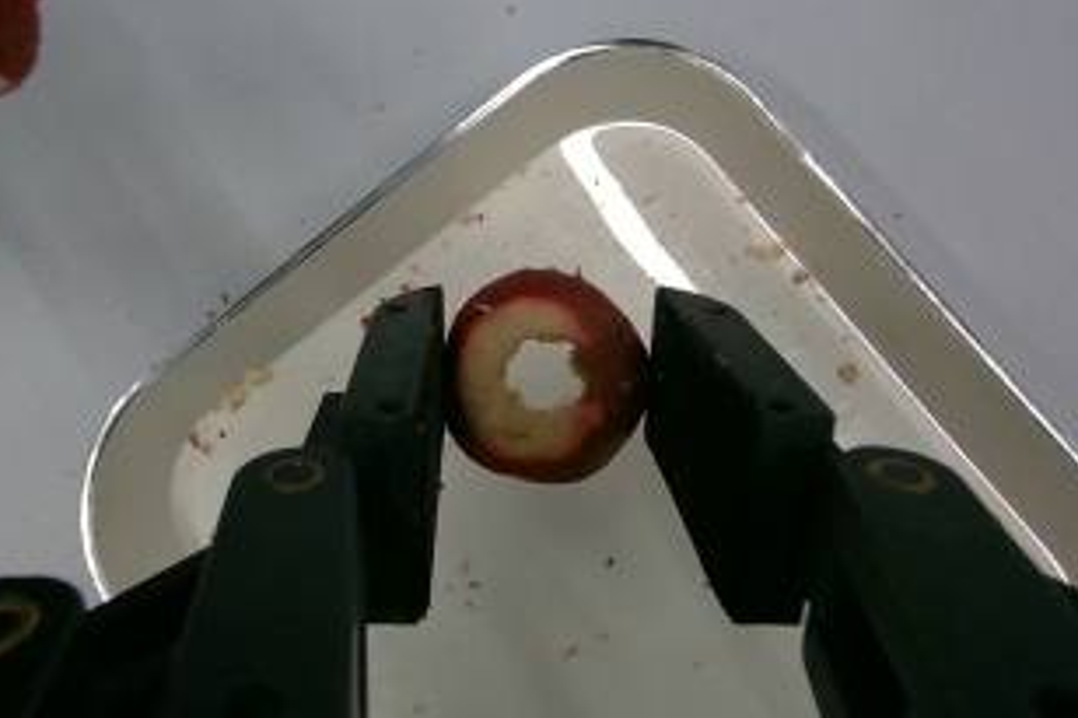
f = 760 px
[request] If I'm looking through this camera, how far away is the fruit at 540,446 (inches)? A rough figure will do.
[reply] Estimated at 3 in.
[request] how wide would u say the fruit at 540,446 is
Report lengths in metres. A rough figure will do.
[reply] I'd say 0.02 m.
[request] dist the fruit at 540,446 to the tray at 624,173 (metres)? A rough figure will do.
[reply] About 0.08 m.
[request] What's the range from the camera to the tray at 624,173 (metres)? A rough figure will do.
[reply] I'd estimate 0.15 m.
